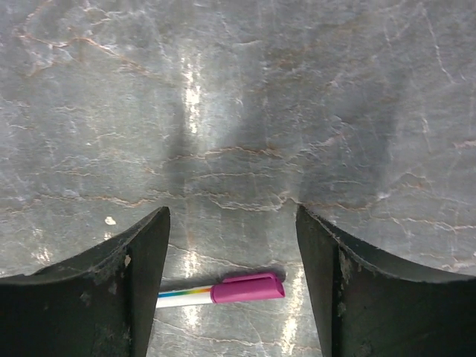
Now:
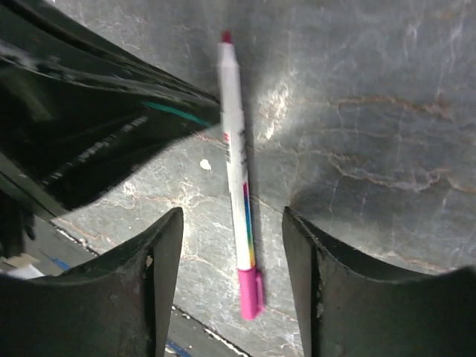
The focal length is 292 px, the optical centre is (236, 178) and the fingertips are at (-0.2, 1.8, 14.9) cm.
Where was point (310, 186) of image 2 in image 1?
[201, 222]
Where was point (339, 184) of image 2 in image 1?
[222, 216]
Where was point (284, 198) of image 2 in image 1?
[184, 236]
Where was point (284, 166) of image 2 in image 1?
[176, 210]
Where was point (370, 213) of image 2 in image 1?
[250, 234]
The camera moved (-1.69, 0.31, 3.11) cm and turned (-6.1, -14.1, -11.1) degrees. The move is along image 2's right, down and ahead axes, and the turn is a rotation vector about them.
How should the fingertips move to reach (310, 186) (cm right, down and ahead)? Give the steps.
Match in image 1: (201, 222)
Lens distortion: small
Corrected for the turn = (201, 222) rotated by (6.1, 14.1, 11.1) degrees = (268, 190)
Shift in x = 268 - 310 = -42 px
Pixels from centre = 268 - 236 = 32 px
Depth = (focal length * move right - pixels from centre * move ahead) / shift = (292 * (-1.69) - 32 * 3.11) / (-42) = (-493.48 - 99.52) / (-42) = -593 / (-42) = 14.1 cm
Right of the camera = (x - centre x) * depth / focal length = (310 - 236) * 14.1 / 292 = 3.6 cm
Down from the camera = (y - centre y) * depth / focal length = (186 - 178) * 14.1 / 292 = 0.4 cm
From the fingertips = (right, down, depth) - fingertips = (3.6, 0.4, 14.1) - (-0.2, 1.8, 14.9) = (3.8, -1.4, -0.8) cm
Between the fingers? maybe
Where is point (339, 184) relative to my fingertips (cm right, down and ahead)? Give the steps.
Match in image 1: (222, 216)
Lens distortion: small
Corrected for the turn = (222, 216) rotated by (6.1, 14.1, 11.1) degrees = (290, 189)
Shift in x = 290 - 339 = -49 px
Pixels from centre = 290 - 236 = 54 px
Depth = (focal length * move right - pixels from centre * move ahead) / shift = (292 * (-1.69) - 54 * 3.11) / (-49) = (-493.48 - 167.94) / (-49) = -661.42 / (-49) = 13.5 cm
Right of the camera = (x - centre x) * depth / focal length = (339 - 236) * 13.5 / 292 = 4.8 cm
Down from the camera = (y - centre y) * depth / focal length = (184 - 178) * 13.5 / 292 = 0.3 cm
From the fingertips = (right, down, depth) - fingertips = (4.8, 0.3, 13.5) - (-0.2, 1.8, 14.9) = (5.0, -1.5, -1.4) cm
Between the fingers? no
